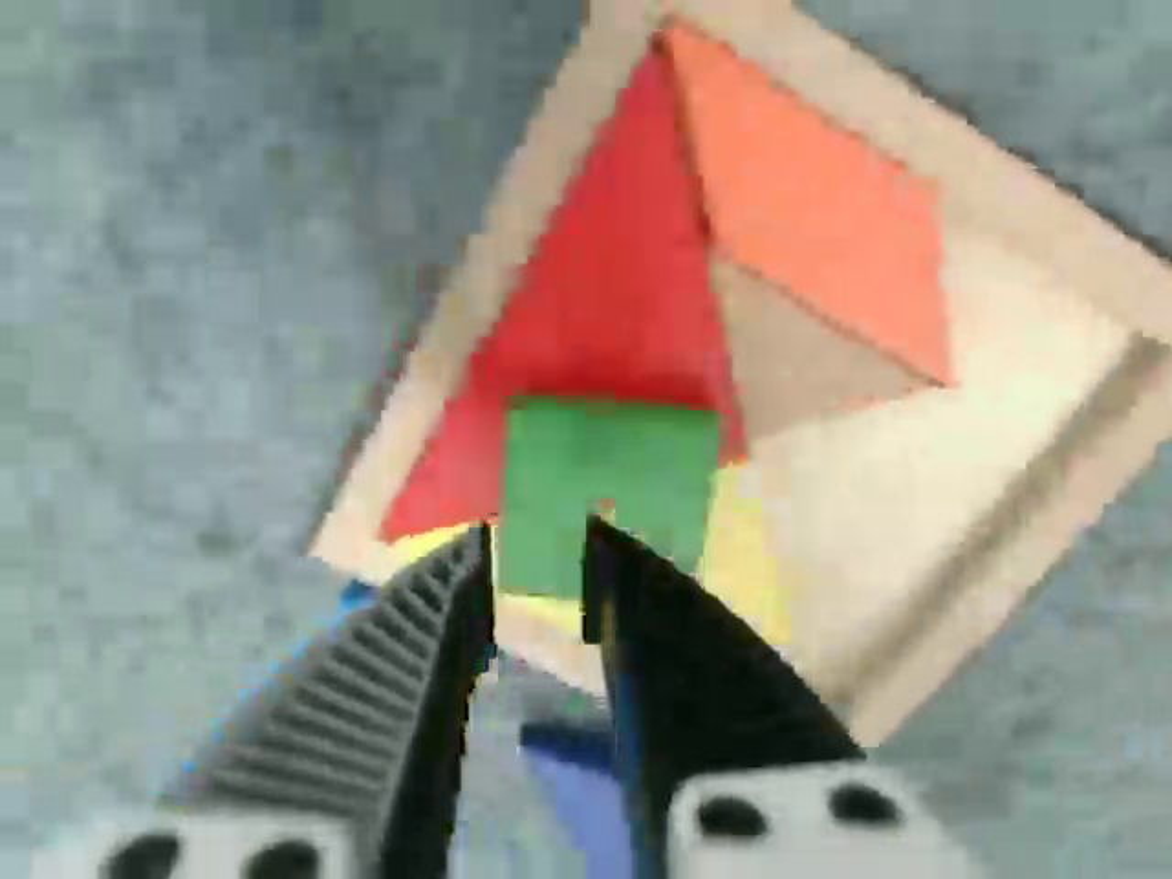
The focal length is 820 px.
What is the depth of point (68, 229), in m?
0.143
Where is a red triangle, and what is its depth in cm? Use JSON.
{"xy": [616, 304], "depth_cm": 13.9}
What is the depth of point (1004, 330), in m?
0.148
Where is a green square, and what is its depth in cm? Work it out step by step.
Pixel: (612, 471)
Endpoints: (502, 493), (707, 508)
Apparent size = sqrt((707 - 502)**2 + (508 - 493)**2) = 206 px
Actual size ~ 3.5 cm
Depth = focal length * actual size / apparent size = 820 * 3.5 / 206 = 13.9 cm
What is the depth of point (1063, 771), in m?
0.185
